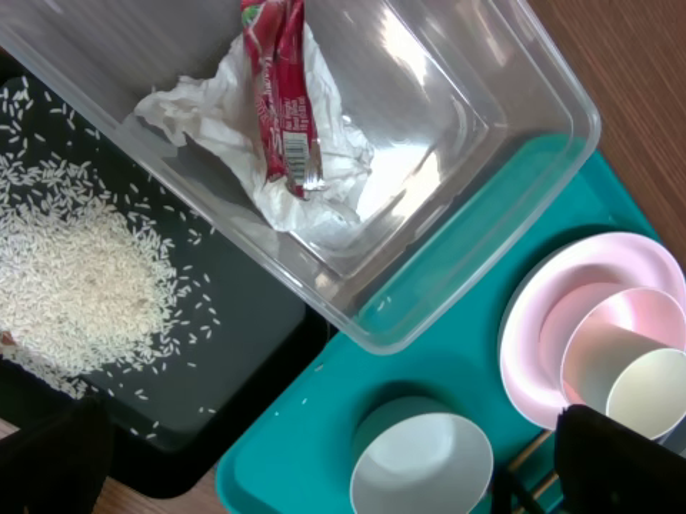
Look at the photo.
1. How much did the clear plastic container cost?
The photo can't show what the container cost.
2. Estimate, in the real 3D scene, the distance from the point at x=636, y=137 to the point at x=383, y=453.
~0.341 metres
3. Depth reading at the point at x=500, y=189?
~0.336 metres
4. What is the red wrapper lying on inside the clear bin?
Crumpled white paper.
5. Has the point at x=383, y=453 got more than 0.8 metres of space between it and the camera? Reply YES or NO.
NO
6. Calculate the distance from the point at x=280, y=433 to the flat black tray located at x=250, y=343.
~0.086 metres
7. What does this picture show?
A clear plastic bin holding a red wrapper and crumpled white paper sits between a black tray with spilled rice and a teal tray with cups and a pink plate, with dark gripper fingers at the bottom edge.
